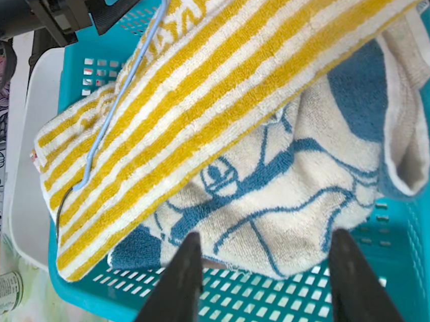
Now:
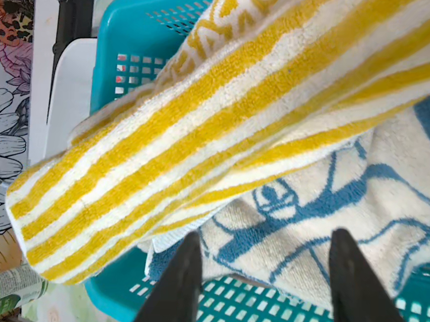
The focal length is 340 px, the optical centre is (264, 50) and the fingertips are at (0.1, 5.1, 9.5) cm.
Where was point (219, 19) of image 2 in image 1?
[166, 17]
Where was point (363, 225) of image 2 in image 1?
[291, 192]
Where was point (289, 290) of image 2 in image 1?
[230, 259]
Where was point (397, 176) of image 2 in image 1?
[321, 147]
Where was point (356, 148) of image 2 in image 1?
[282, 123]
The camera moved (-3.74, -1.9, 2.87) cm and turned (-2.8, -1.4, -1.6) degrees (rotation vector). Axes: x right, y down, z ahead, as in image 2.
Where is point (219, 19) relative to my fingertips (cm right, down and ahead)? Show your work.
In image 1: (166, 17)
Lens distortion: small
Without the rotation = (166, 17) rotated by (2.8, 1.4, 1.6) degrees = (176, -2)
Parallax in x = 176 − 219 = -43 px
Pixels from centre = 176 − 264 = -88 px
Depth = (focal length × move right − pixels from centre × move ahead) / parallax = (340 × (-3.74) − (-88) × 2.87) / (-43) = (-1271.6 − (-252.56)) / (-43) = -1019.04 / (-43) = 23.7 cm
Right of the camera ≈ -3.2 cm
Down from the camera ≈ -2.0 cm
From the fingertips = (right, down, depth) − fingertips = (-3.2, -2.0, 23.7) − (0.1, 5.1, 9.5) = (-3.3, -7.1, 14.2) cm
Between the fingers? no
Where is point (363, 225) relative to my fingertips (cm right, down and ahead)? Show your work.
In image 1: (291, 192)
Lens distortion: small
Without the rotation = (291, 192) rotated by (2.8, 1.4, 1.6) degrees = (295, 174)
Parallax in x = 295 − 363 = -68 px
Pixels from centre = 295 − 264 = 31 px
Depth = (focal length × move right − pixels from centre × move ahead) / parallax = (340 × (-3.74) − 31 × 2.87) / (-68) = (-1271.6 − 88.97) / (-68) = -1360.57 / (-68) = 20.0 cm
Right of the camera ≈ 5.8 cm
Down from the camera ≈ 9.6 cm
From the fingertips = (right, down, depth) − fingertips = (5.8, 9.6, 20.0) − (0.1, 5.1, 9.5) = (5.7, 4.5, 10.5) cm
Between the fingers? no
